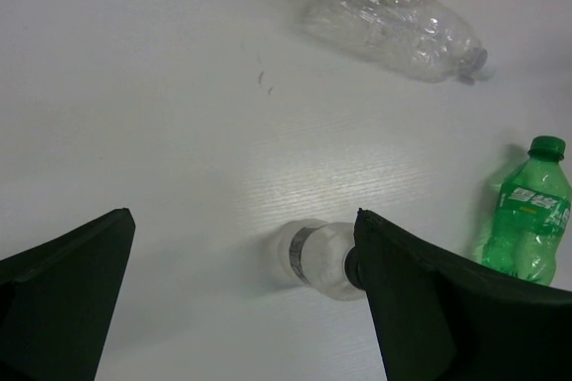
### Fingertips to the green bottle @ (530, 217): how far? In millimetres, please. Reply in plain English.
About 360 mm from the green bottle @ (530, 217).

